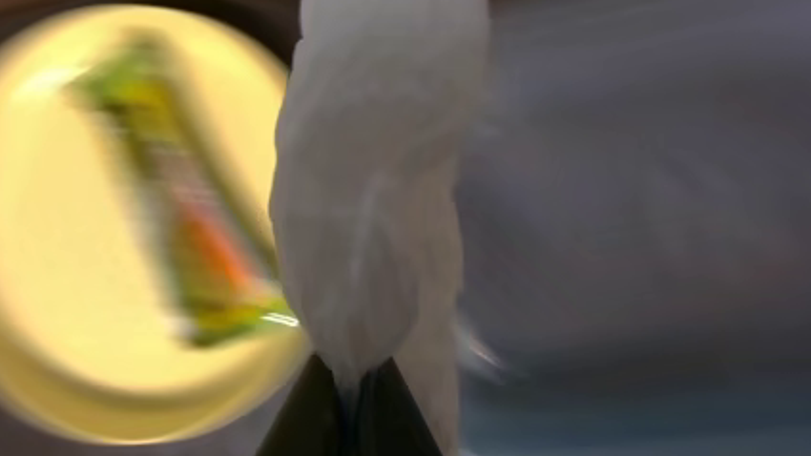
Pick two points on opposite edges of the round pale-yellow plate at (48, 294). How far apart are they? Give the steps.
True span ≈ 18.8 cm
Opposite edges: (89, 9), (125, 440)
Span in the image = √((125 - 89)² + (440 - 9)²) = 433 px
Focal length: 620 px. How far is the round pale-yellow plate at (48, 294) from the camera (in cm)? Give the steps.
Distance = focal length × true span / span in the image = 620 × 18.8 / 433 = 26.9 cm
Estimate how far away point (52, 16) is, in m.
0.294
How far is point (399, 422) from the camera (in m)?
0.072
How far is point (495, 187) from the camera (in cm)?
25.2
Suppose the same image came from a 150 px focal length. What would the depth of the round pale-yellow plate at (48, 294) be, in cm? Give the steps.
Distance = focal length × true span / span in the image = 150 × 18.8 / 433 = 6.5 cm
